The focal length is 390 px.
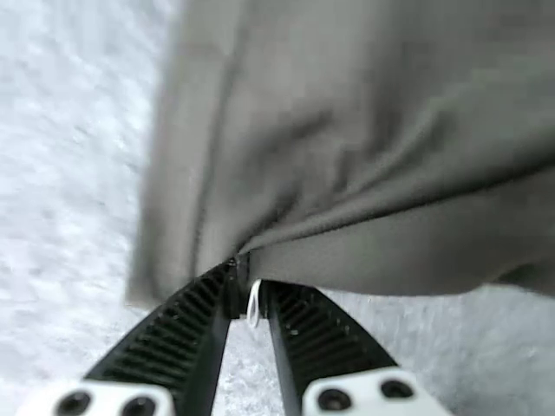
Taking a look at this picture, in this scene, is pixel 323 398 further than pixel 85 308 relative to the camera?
No

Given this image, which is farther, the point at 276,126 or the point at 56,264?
the point at 56,264

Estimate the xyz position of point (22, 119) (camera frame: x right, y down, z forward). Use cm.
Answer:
(-7.3, -2.5, 11.8)

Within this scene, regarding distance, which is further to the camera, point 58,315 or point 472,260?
point 58,315

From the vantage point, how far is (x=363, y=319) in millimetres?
136

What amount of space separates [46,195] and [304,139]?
0.084m

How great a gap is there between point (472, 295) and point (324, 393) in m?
0.079

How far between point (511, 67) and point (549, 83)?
0.034ft

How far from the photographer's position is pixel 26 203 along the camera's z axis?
0.420 feet

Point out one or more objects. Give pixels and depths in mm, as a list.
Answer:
- shirt (365, 174): 108 mm

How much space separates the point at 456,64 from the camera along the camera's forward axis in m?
0.099

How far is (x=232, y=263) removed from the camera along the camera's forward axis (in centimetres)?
11.9

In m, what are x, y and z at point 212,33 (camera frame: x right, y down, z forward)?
(-0.015, -0.045, 0.105)

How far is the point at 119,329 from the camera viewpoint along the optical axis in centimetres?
14.4

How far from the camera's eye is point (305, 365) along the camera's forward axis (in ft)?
0.271

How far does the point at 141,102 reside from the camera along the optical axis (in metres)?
0.113

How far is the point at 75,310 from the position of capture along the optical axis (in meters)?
0.142

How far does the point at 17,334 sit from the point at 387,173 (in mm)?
145
